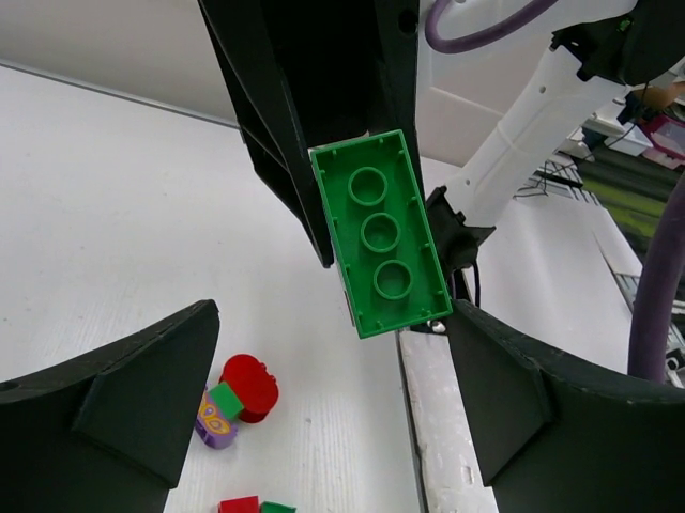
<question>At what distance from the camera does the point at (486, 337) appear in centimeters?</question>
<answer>10.5</answer>
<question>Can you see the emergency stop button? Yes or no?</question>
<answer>no</answer>
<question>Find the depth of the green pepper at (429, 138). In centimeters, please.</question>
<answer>can't see any green pepper</answer>
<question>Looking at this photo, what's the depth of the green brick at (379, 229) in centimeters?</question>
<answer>13.8</answer>
